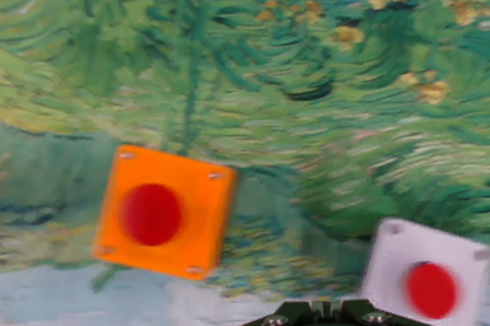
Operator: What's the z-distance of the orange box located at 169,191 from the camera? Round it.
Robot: 14 in
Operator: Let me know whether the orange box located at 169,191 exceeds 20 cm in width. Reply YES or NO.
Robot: NO
